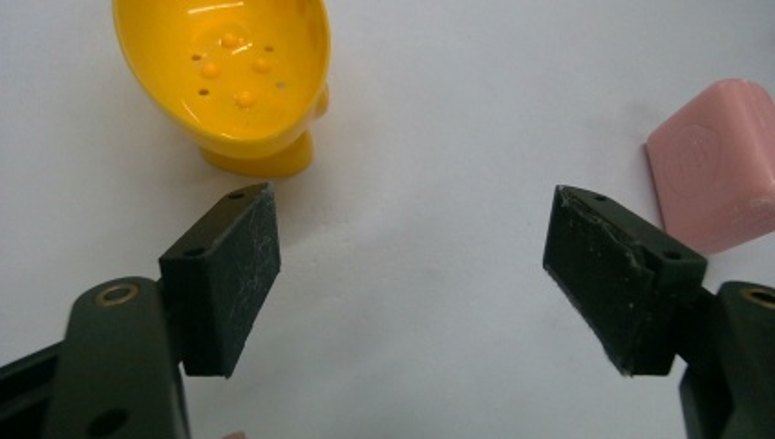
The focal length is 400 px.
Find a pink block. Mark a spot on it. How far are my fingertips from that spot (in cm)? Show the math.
Where the fingertips would meet: pixel (405, 202), depth ≈ 10.8 cm
Pink block: pixel (711, 149), depth ≈ 18.9 cm
Forward = object depth - fingertip depth = 18.9 - 10.8 = 8.1 cm
Right of the fingertips ≈ 15.1 cm
Down from the fingertips ≈ -2.9 cm
Total distance = sqrt(forward^2 + right^2 + down^2) = sqrt(8.1^2 + 15.1^2 + (-2.9)^2) = 17.4 cm
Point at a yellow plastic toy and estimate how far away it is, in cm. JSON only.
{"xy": [227, 57], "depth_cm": 17.6}
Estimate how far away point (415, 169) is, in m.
0.197
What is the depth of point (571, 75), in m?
0.259
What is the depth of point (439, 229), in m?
0.183
